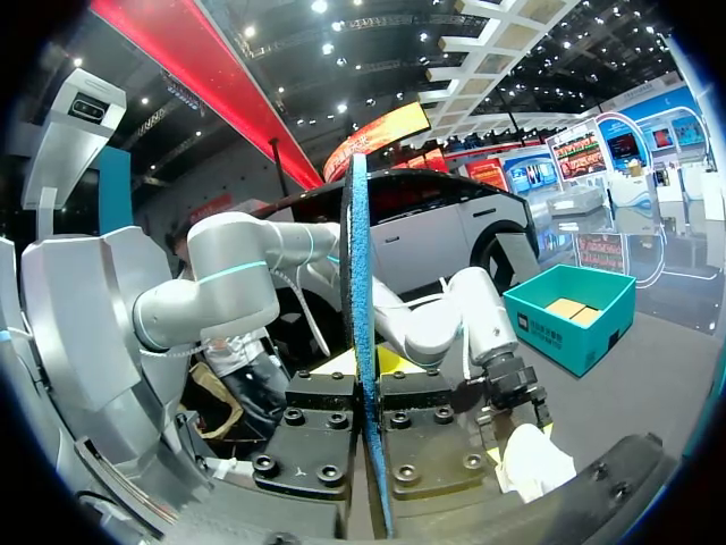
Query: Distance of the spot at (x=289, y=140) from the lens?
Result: roughly 605.7 cm
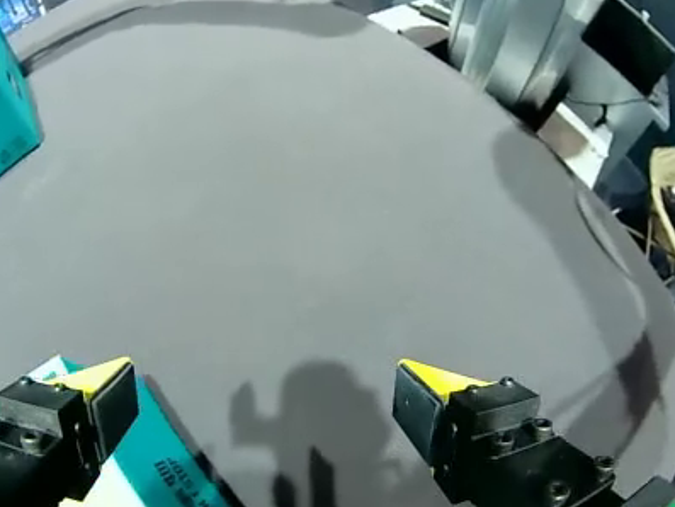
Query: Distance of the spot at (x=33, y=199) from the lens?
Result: roughly 34.7 cm
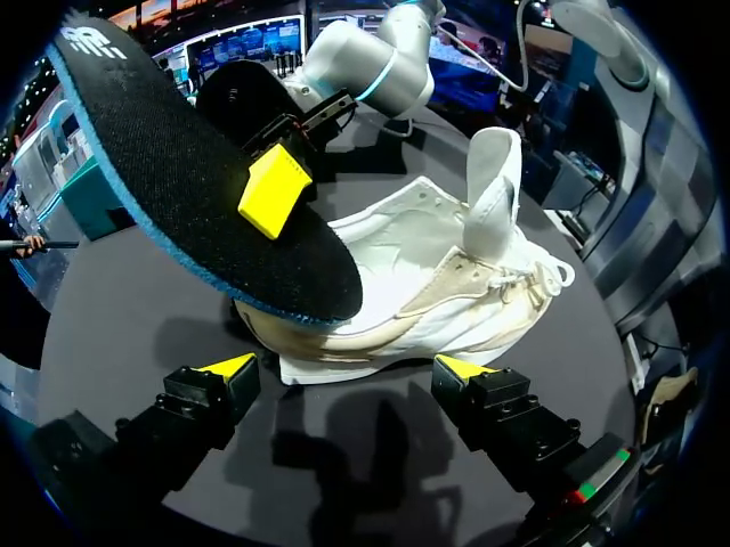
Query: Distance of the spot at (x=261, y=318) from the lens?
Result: roughly 11.6 cm
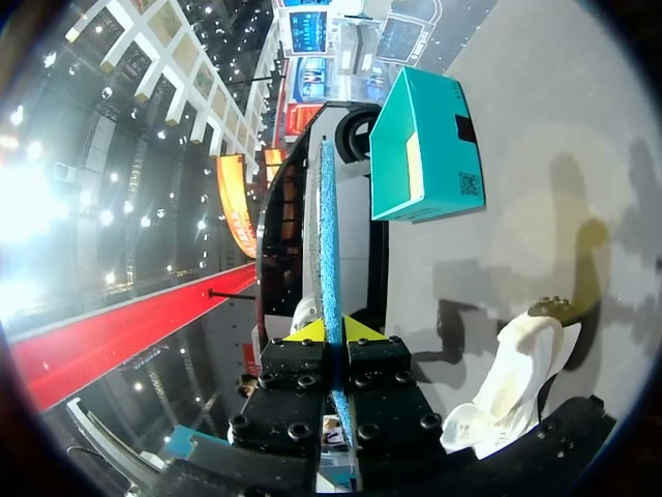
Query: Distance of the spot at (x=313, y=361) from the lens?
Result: roughly 8.4 cm
